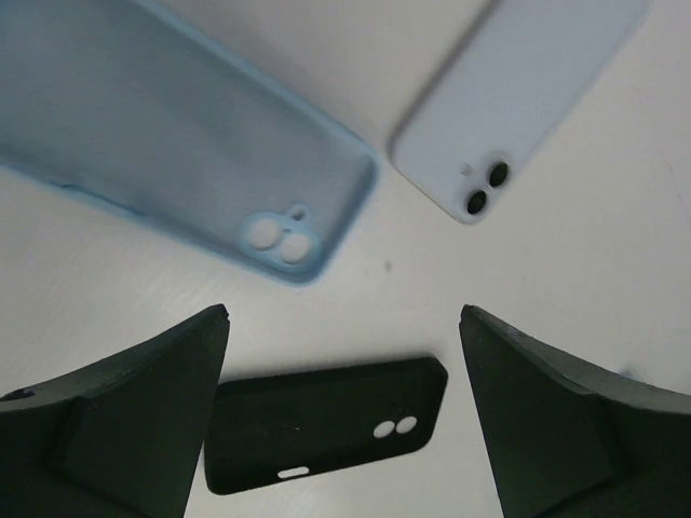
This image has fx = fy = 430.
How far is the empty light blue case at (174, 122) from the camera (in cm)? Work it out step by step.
Physical size ≈ 7.2 cm
Endpoints: (137, 215), (207, 42)
Size in the image = √((207 − 137)² + (215 − 42)²) = 187 px
Distance = focal length × physical size ÷ size in the image = 430 × 7.2 ÷ 187 = 16.6 cm
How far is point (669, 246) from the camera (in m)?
0.312
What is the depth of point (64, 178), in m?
0.156
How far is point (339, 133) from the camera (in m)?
0.186
